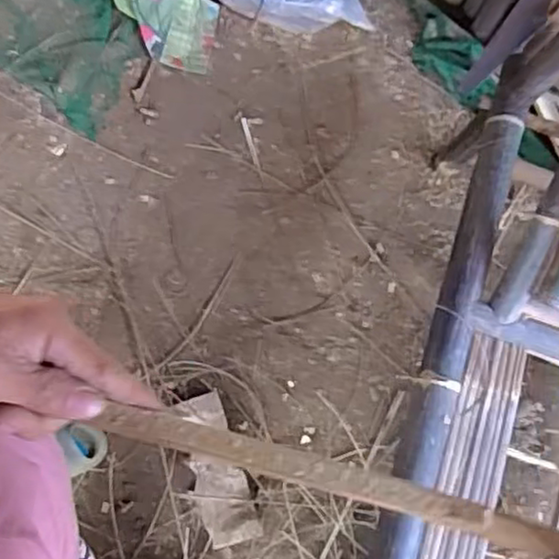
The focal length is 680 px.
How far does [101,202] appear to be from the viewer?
4.791ft

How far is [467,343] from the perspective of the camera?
3.945 ft

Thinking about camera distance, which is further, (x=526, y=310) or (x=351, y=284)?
(x=351, y=284)

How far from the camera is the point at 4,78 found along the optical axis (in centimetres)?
147.1

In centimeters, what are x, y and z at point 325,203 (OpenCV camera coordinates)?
(10.3, -17.3, 156.0)

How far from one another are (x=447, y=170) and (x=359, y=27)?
41.2cm

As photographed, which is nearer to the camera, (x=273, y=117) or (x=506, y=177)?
(x=506, y=177)

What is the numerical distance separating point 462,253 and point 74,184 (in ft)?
2.694

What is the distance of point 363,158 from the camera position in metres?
1.604

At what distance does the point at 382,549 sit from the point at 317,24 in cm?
115.4

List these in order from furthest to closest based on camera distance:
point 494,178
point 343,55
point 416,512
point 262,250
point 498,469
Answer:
point 343,55, point 262,250, point 494,178, point 498,469, point 416,512

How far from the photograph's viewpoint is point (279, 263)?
1.498 m

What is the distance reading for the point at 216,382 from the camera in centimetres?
140.5

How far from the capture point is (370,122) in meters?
1.641

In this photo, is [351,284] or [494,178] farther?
[351,284]

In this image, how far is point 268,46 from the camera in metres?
1.647

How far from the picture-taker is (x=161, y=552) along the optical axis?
1.306 meters

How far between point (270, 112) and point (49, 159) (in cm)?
52.3

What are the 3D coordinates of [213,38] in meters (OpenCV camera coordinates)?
(-0.157, -0.575, 1.601)

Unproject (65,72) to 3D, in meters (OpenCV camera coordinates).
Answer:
(-0.487, -0.472, 1.498)

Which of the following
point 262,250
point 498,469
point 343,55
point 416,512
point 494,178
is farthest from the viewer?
point 343,55

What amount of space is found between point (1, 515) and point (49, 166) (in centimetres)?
110.8

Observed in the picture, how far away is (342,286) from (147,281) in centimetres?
42.9
